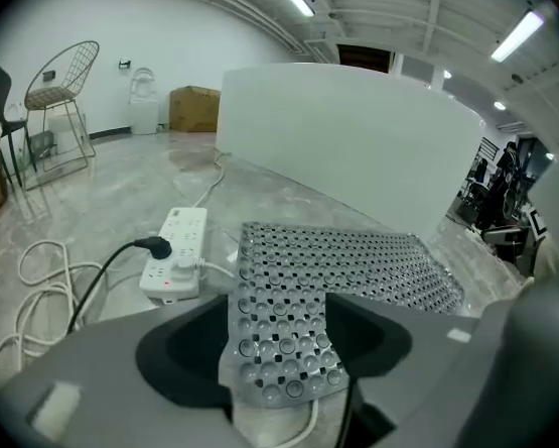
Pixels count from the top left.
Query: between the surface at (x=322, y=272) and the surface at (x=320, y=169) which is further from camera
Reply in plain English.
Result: Of the pair the surface at (x=322, y=272) and the surface at (x=320, y=169), the one farther out is the surface at (x=320, y=169).
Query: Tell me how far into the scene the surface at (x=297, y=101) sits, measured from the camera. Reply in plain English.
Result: The depth of the surface at (x=297, y=101) is 58.9 centimetres.
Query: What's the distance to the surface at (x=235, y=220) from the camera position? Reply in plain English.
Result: Seen from the camera, the surface at (x=235, y=220) lies at a depth of 39.5 centimetres.
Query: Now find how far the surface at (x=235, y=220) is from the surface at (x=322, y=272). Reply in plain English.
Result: The segment joining the surface at (x=322, y=272) and the surface at (x=235, y=220) has a length of 25.3 centimetres.
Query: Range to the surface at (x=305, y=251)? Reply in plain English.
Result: The z-distance from the camera to the surface at (x=305, y=251) is 34.6 centimetres.
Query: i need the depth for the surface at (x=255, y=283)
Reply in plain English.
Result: Seen from the camera, the surface at (x=255, y=283) lies at a depth of 24.6 centimetres.
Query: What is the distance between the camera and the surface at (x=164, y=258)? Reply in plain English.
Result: In camera coordinates, the surface at (x=164, y=258) has a depth of 21.6 centimetres.
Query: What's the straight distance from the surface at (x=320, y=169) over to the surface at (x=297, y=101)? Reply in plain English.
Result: The straight-line distance between the surface at (x=320, y=169) and the surface at (x=297, y=101) is 34.0 centimetres.
